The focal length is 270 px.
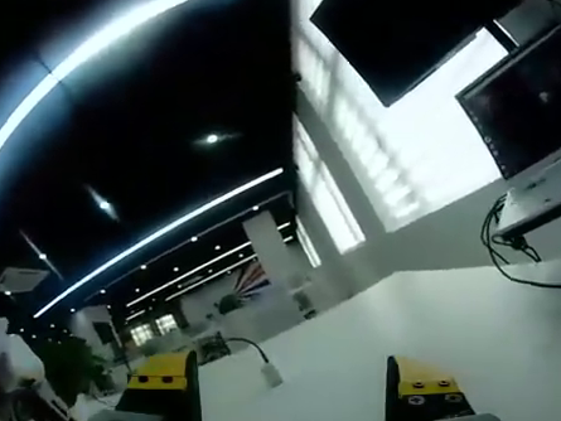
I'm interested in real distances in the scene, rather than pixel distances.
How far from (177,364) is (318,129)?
2.721 metres

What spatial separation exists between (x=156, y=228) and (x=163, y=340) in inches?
91.98

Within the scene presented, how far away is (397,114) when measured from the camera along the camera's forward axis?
1.279 m

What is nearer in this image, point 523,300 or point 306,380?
point 523,300

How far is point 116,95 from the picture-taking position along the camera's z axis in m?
1.905

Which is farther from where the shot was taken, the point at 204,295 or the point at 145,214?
the point at 204,295

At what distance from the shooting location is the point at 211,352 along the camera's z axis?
387.0cm

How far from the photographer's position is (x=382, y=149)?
1.609 m

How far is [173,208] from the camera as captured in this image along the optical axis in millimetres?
3979

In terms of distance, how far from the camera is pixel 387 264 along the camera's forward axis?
2.308 meters

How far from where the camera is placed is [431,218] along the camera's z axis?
1.356 metres

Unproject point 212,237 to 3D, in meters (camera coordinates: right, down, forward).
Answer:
(-1.456, 0.560, 5.543)

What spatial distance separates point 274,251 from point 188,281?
193.4 cm

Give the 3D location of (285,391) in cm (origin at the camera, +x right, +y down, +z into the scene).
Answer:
(0.3, 33.9, 41.8)

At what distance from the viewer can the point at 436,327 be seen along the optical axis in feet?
1.172

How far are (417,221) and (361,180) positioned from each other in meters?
0.740

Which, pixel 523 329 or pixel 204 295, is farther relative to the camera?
pixel 204 295

